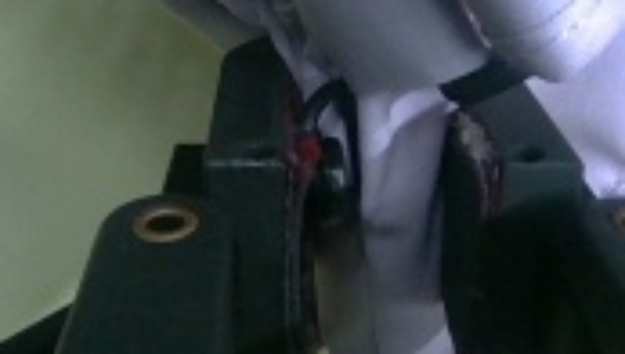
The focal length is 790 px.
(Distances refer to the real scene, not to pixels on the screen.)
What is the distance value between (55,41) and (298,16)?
0.170 metres

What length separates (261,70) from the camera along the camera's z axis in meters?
0.094

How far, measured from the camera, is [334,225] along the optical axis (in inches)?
3.73

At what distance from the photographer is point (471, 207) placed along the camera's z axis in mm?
82

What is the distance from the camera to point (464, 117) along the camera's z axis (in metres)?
0.089

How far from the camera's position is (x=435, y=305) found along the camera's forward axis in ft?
0.319

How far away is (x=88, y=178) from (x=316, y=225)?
0.507ft

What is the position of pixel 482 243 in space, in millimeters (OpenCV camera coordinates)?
(17, 6, 80)

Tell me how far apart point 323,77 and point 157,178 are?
155 millimetres

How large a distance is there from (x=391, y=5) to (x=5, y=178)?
0.582ft

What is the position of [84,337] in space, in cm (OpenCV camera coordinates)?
(-1.7, 1.2, 6.0)

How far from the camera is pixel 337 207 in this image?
0.093 metres

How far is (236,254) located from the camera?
0.254 feet

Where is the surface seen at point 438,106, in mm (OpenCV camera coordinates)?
(15, -8, 92)

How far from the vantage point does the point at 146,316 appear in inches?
2.45

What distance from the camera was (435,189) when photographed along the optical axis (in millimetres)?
93
